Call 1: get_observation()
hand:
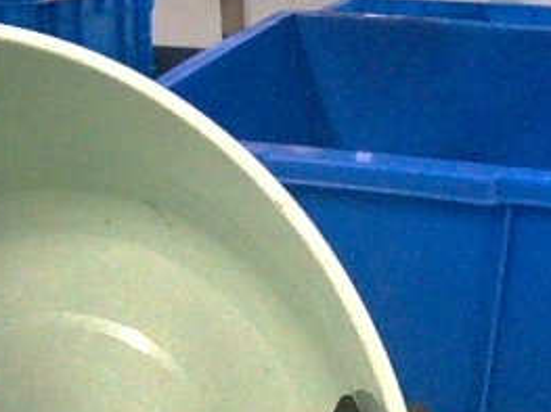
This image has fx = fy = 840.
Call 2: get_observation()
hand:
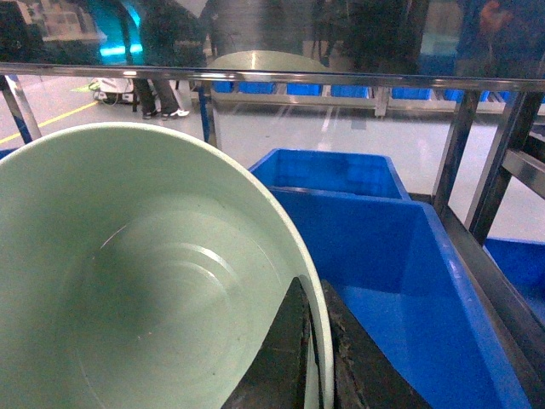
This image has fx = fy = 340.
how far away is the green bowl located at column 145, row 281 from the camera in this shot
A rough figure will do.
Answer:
13 centimetres
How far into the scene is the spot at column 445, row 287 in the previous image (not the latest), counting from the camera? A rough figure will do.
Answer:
47 centimetres
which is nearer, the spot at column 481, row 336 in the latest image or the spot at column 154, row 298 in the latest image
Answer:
the spot at column 154, row 298 in the latest image
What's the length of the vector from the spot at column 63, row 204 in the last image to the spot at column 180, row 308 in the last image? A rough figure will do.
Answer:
5 centimetres
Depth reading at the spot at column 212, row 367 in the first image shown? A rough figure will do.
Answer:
12 centimetres
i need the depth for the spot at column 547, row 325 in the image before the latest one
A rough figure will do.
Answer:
47 centimetres
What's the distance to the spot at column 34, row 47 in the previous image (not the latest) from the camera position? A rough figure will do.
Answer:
8 centimetres
